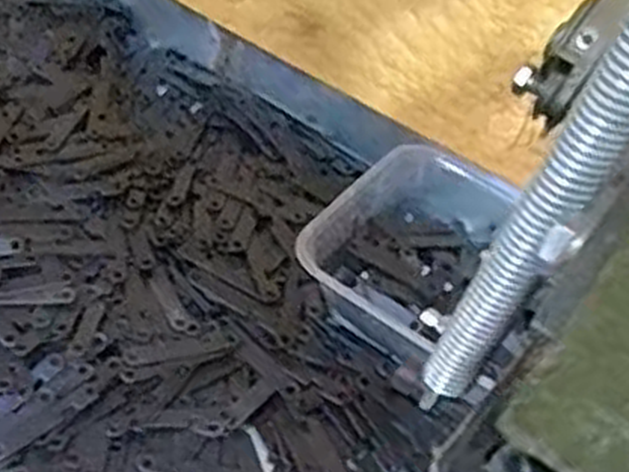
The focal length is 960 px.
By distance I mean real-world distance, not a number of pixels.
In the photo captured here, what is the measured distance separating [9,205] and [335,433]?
0.182m

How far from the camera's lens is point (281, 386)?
414 mm

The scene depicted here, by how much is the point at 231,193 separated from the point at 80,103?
0.096 m

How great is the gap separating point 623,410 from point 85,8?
1.543 feet

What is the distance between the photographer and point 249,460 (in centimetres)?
39.3

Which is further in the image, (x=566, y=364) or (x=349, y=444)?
(x=349, y=444)

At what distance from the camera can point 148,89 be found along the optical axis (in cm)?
53.4

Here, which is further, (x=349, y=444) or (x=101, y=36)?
(x=101, y=36)

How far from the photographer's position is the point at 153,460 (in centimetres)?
37.9

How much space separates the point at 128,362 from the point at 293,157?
15.8 cm

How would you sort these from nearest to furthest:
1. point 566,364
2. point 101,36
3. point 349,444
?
point 566,364, point 349,444, point 101,36

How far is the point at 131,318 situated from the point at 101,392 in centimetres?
4.1

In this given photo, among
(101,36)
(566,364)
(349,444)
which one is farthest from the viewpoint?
(101,36)

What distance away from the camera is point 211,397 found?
40.5cm

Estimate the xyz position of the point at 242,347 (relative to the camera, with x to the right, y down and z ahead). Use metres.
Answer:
(-0.032, 0.049, 0.421)

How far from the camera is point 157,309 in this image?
425 millimetres

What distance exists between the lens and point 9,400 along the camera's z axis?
378 mm

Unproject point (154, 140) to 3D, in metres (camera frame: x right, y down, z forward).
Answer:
(-0.083, -0.049, 0.494)

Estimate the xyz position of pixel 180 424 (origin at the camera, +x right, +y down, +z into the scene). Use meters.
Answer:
(-0.056, 0.079, 0.394)

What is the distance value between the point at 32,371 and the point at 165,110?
18.6 centimetres

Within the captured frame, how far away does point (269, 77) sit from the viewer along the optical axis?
21.09 inches

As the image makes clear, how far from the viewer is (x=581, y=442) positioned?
14.5 centimetres
